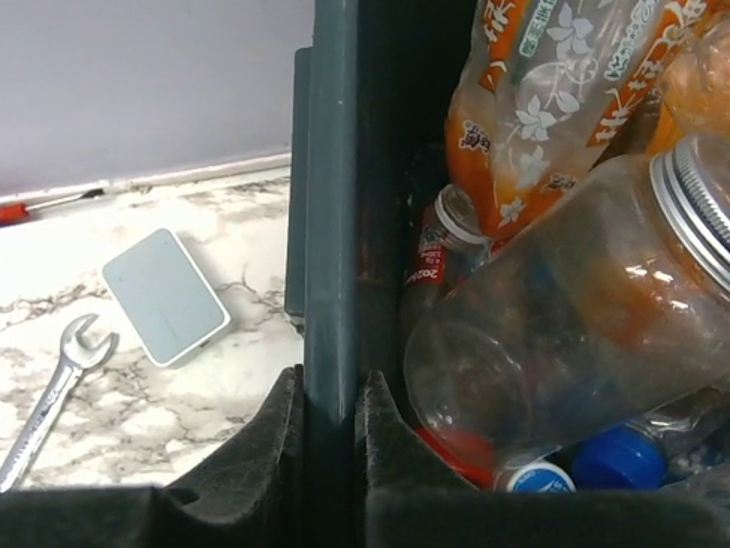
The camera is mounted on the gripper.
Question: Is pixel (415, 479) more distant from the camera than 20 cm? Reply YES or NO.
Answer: NO.

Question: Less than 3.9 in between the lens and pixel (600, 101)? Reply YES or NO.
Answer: NO.

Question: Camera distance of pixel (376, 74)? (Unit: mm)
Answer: Looks like 176 mm.

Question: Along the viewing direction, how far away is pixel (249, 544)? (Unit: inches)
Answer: Somewhere near 2.5 in.

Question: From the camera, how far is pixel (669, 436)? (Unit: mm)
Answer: Its depth is about 208 mm.

